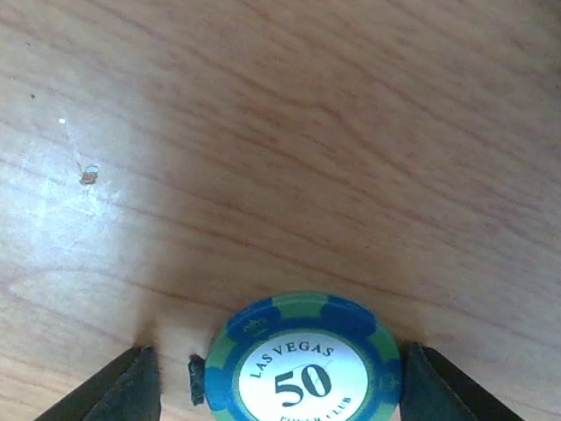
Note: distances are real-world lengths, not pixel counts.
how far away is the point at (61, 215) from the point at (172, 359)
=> 3.6 centimetres.
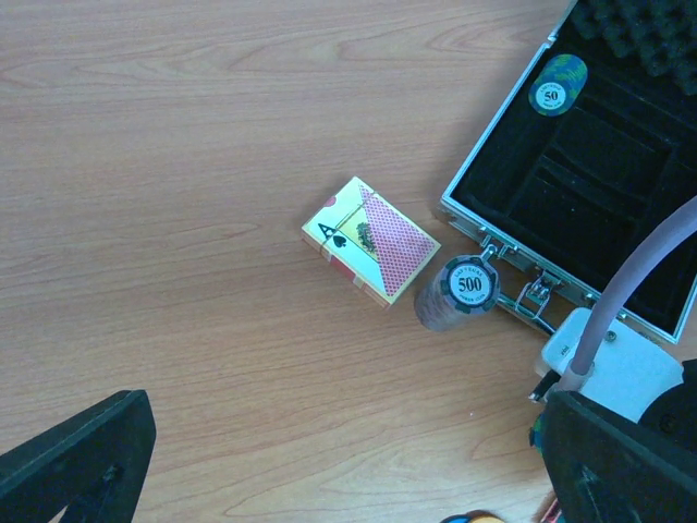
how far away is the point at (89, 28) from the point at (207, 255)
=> 26.3 centimetres.
